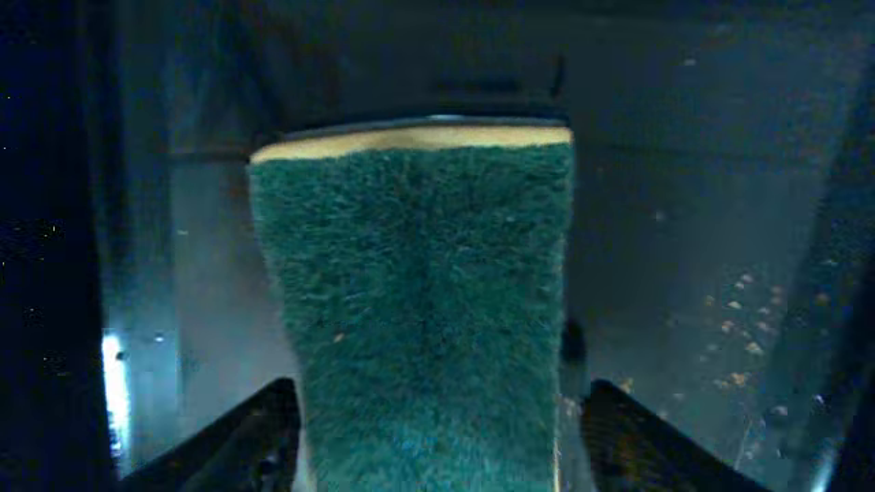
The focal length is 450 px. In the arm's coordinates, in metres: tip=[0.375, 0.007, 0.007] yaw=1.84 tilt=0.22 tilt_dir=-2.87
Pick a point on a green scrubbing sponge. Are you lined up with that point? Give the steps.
Green scrubbing sponge: pixel (416, 315)
Going straight down, the gripper lands at: (437, 403)
Offset right in the image ≈ -0.004 m
Offset up in the image ≈ 0.024 m
Image right, in the arm's axes = (cos(yaw), sin(yaw)) = (cos(1.84), sin(1.84)) = (-0.266, 0.964)
Image up, in the arm's axes = (-sin(yaw), cos(yaw)) = (-0.964, -0.266)
Move = offset right * image right + offset up * image up = -0.004 * (-0.266, 0.964) + 0.024 * (-0.964, -0.266) = (-0.022, -0.010) m
Goal = tip + move = (0.375, 0.007) + (-0.022, -0.010) = (0.353, -0.003) m
Distance to move = sqrt((-0.022)^2 + (-0.010)^2) = 0.024 m
Lined up (within 0.02 m)? 0.024 >= 0.02, so no
